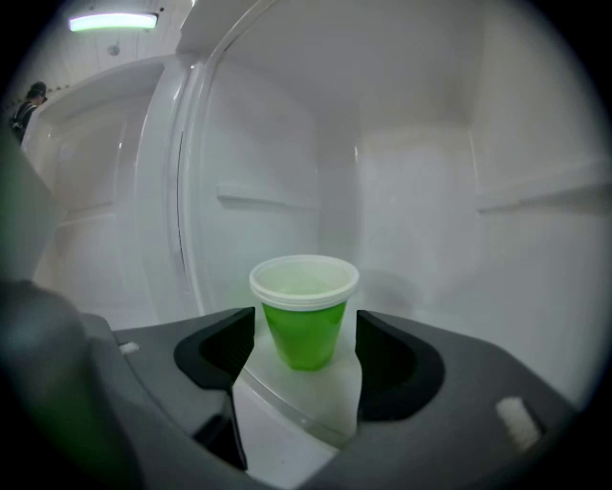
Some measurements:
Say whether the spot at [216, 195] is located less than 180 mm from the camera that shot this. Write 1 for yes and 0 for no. 1
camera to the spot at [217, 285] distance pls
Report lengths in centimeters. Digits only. 11
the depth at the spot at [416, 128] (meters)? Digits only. 0.12
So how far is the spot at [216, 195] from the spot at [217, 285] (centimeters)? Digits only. 8
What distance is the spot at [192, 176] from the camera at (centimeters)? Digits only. 9
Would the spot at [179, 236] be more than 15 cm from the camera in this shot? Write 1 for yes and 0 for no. 0
